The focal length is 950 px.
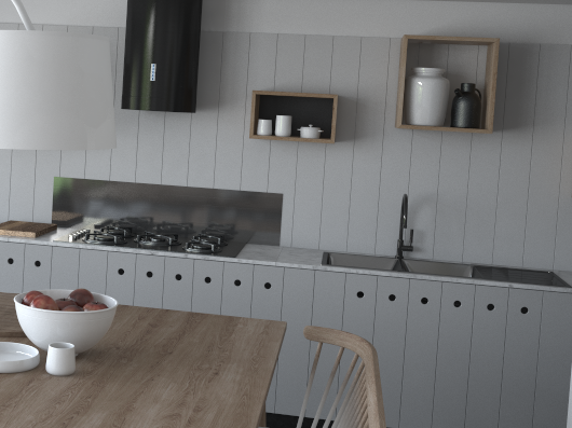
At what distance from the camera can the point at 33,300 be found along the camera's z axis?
9.01 feet

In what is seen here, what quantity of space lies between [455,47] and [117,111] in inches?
74.9

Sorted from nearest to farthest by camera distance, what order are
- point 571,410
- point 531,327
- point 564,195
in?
point 571,410
point 531,327
point 564,195

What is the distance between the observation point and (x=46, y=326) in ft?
8.84

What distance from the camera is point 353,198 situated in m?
5.41

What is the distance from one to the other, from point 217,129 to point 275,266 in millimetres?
963

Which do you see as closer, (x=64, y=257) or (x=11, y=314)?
(x=11, y=314)

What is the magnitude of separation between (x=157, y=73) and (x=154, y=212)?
89 cm

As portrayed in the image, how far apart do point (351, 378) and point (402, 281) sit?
1.80 feet

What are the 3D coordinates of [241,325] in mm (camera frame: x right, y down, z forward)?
(-161, 394, 3445)

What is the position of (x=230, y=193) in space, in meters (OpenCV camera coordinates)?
(-0.32, -0.12, 5.44)

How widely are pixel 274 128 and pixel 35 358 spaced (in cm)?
294

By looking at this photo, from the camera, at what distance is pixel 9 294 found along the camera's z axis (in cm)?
350

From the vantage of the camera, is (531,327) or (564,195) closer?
(531,327)

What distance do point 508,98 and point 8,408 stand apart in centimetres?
368

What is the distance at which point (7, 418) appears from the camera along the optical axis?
224 centimetres

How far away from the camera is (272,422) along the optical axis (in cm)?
499

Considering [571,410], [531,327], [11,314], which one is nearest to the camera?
[11,314]

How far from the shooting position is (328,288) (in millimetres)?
4892

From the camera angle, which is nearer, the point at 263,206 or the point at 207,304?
the point at 207,304

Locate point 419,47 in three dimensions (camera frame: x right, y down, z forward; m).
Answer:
(0.71, -0.90, 5.30)

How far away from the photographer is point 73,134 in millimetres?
2275

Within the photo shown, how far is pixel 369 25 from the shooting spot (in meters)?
5.31
